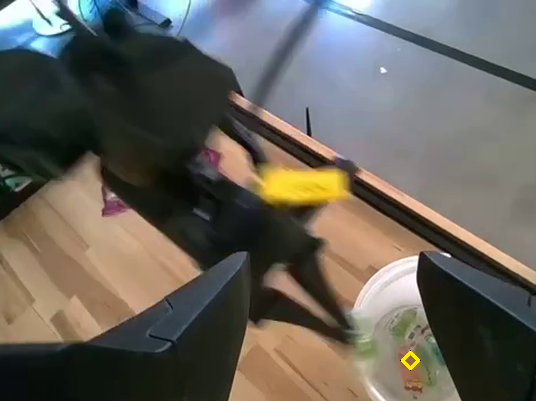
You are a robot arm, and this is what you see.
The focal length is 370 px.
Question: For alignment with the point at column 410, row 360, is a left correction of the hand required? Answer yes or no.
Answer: No

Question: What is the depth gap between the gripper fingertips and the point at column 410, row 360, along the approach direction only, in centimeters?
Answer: About 22.4cm

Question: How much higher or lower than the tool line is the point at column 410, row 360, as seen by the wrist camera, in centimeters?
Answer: 25.2cm down

